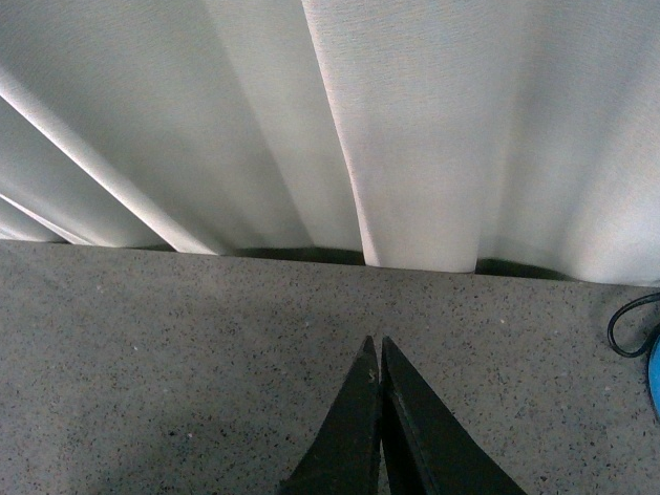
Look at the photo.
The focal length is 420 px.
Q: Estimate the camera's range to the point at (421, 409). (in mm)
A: 73
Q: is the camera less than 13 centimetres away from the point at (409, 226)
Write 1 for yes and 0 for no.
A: 0
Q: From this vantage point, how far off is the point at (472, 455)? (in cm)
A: 6.3
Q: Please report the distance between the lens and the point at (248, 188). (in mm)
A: 364
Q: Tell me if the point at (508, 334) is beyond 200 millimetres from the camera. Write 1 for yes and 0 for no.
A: 1
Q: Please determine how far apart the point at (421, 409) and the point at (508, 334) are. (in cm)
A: 26.6
